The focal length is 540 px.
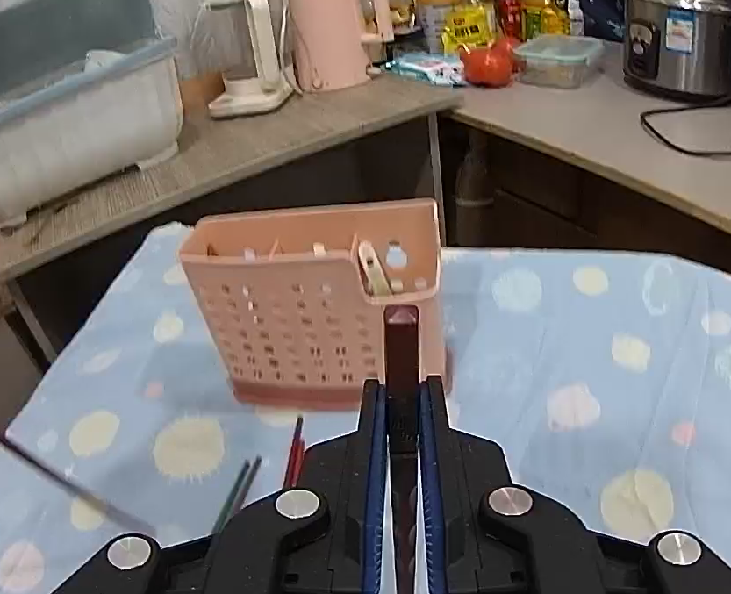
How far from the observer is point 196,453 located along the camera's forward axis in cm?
42.0

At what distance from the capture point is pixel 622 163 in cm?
65.1

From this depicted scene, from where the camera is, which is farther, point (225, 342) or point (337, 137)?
point (337, 137)

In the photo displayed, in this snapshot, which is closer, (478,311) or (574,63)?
(478,311)

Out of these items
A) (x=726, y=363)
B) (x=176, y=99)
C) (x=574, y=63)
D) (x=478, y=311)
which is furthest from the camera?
(x=574, y=63)

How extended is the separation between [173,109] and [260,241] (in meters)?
0.465

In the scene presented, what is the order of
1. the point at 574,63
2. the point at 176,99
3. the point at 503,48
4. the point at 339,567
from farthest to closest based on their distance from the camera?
the point at 503,48 > the point at 574,63 > the point at 176,99 > the point at 339,567

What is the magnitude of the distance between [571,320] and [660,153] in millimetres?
380

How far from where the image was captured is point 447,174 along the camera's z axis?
110.1cm

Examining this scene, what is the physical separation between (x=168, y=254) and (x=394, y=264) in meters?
0.356

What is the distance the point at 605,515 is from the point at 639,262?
0.274 meters

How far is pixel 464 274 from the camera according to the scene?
20.55 inches

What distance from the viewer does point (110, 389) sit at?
0.488m

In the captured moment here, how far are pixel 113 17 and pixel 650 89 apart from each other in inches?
38.10

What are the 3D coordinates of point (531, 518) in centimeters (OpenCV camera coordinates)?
(2.3, 3.2, 7.1)

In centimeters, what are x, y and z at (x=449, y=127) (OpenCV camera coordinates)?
(16.2, -32.9, 101.8)

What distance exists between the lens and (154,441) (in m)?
0.432

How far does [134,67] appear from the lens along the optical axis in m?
0.679

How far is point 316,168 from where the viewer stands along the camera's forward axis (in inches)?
46.75

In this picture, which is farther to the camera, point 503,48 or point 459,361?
point 503,48

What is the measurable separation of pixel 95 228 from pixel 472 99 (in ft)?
2.180

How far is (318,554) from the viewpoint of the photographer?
0.235 feet

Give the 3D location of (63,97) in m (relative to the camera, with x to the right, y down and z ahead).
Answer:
(-0.429, -0.270, 0.643)
